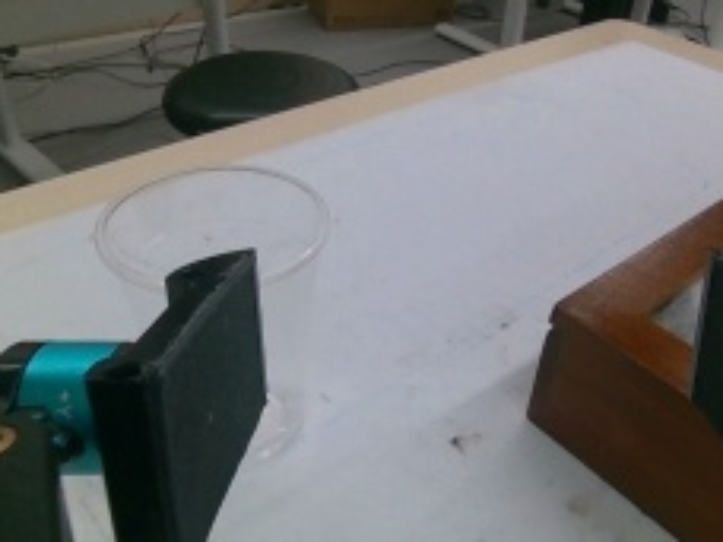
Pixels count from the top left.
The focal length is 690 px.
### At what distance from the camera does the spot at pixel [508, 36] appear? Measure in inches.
roughly 94.7 inches

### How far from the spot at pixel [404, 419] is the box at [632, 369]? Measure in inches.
roughly 3.7 inches

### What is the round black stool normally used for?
sitting on

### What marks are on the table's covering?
small dark smudges and specks

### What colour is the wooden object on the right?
reddish brown

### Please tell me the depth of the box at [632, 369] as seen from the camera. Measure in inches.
roughly 8.8 inches

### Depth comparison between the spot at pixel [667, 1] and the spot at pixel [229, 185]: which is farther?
the spot at pixel [667, 1]

